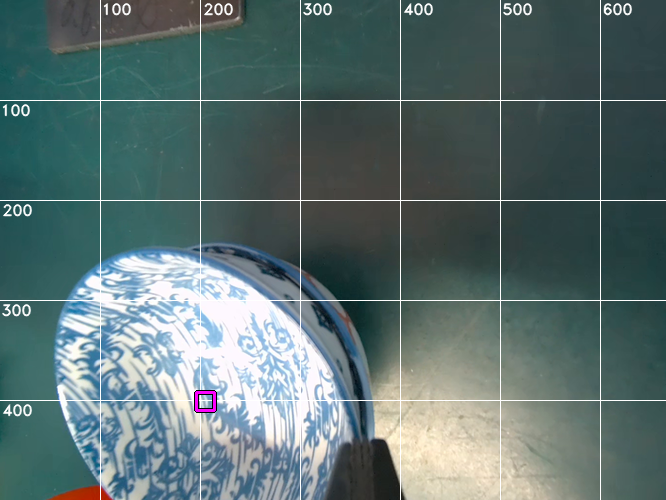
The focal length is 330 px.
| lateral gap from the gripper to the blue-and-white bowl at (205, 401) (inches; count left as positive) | +2.8 |
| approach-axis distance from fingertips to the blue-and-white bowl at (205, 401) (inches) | 2.0 |
